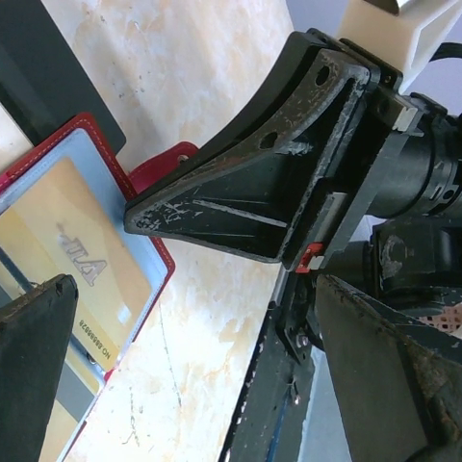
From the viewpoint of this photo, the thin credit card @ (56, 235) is 6.9 inches away.
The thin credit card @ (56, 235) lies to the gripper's left.
